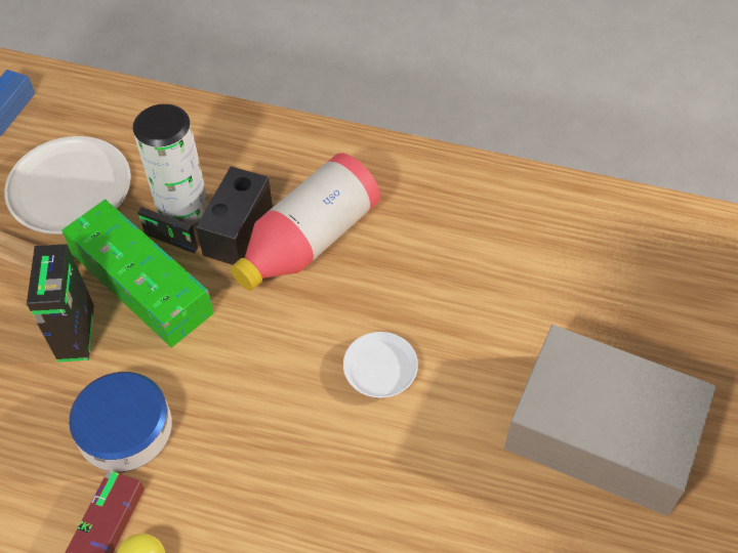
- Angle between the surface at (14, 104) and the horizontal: 90°
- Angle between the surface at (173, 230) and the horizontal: 89°
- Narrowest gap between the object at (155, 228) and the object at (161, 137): 1 cm
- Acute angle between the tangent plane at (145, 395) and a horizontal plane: 0°
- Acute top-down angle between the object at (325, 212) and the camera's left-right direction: 48°
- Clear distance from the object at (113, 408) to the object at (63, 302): 4 cm
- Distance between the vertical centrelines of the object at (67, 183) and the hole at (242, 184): 19 cm
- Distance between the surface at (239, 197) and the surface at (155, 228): 9 cm
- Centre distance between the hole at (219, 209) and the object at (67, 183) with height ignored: 18 cm
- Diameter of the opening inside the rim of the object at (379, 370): 7 cm
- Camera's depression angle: 56°
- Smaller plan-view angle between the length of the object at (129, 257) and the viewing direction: 45°
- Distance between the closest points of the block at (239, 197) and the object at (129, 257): 4 cm
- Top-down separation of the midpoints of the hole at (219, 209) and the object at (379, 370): 22 cm
